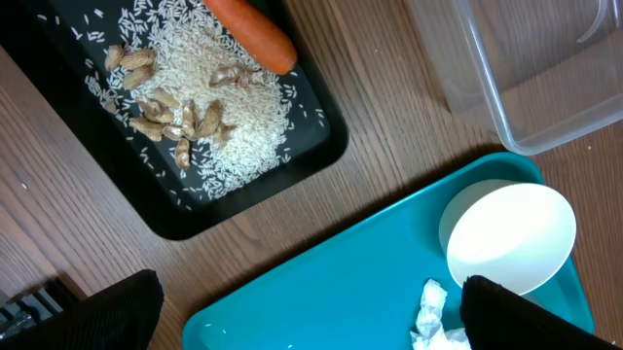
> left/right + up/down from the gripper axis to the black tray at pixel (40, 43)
21.1cm to the left / 5.8cm up
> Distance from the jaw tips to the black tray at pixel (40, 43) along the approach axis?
approx. 19.2cm
